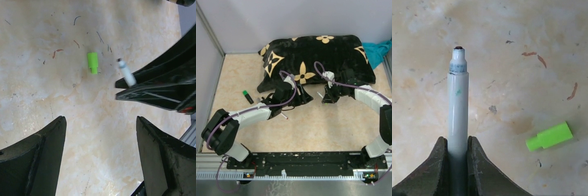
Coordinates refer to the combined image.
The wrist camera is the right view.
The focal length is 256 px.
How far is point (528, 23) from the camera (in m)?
0.208
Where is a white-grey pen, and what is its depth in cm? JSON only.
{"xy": [457, 103], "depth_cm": 11.1}
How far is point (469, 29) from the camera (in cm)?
22.4
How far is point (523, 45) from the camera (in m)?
0.210
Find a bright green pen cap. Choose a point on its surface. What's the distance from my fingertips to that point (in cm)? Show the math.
Where the fingertips would meet: at (460, 142), depth ≈ 14.9 cm
Bright green pen cap: at (550, 136), depth ≈ 19.5 cm
Ahead = object depth − fingertip depth = 19.5 − 14.9 = 4.6 cm
Right of the fingertips ≈ 6.7 cm
Down from the fingertips ≈ 0.1 cm
Distance = √(ahead² + right² + down²) = √(4.6² + 6.7² + 0.1²) = 8.1 cm
